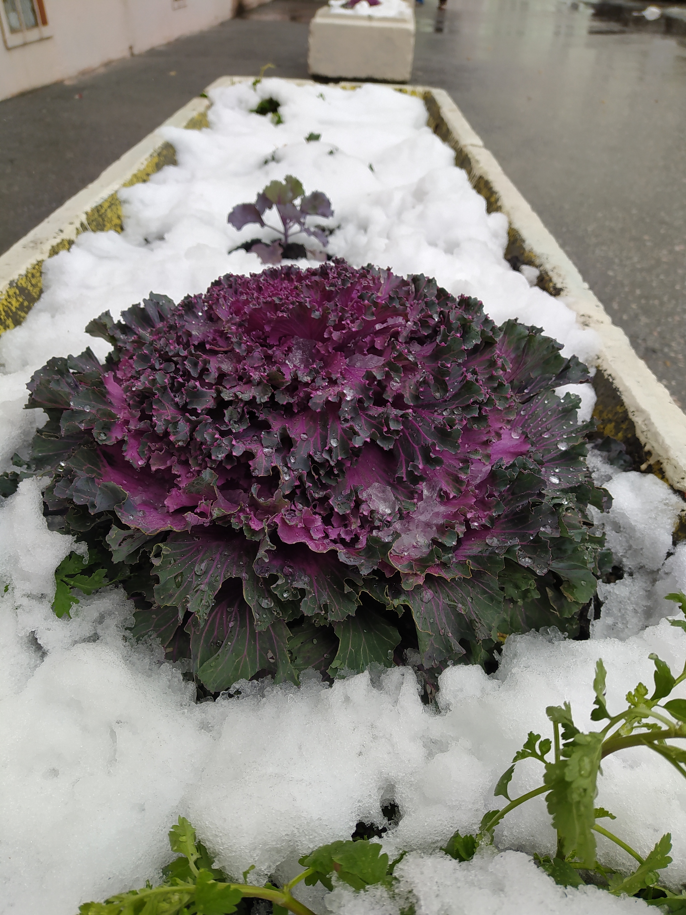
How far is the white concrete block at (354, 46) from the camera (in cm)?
202.8
